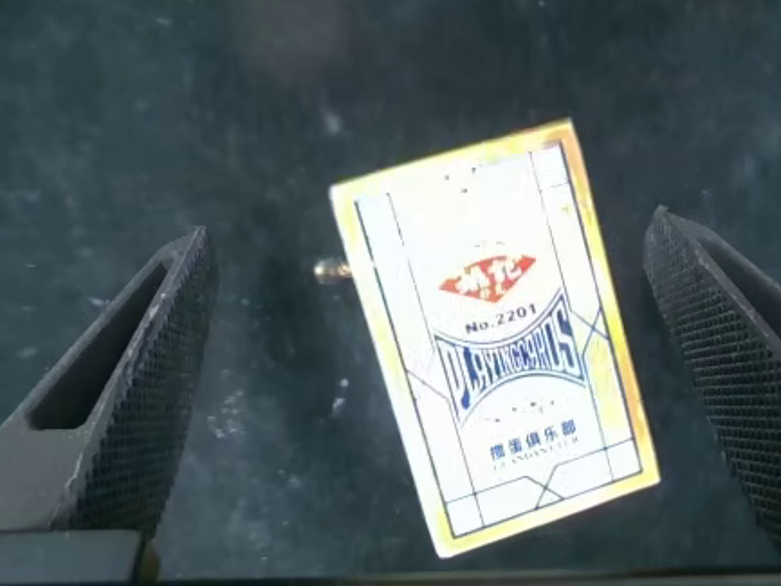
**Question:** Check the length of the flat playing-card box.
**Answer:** It's 0.096 meters long.

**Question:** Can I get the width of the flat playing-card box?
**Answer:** About 0.061 meters, judging by the image.

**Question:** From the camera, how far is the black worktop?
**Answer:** Looks like 0.141 meters.

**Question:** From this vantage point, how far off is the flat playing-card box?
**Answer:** The camera is 0.141 meters from the flat playing-card box.

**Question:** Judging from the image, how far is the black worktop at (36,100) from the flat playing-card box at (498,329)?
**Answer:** 0.125 meters

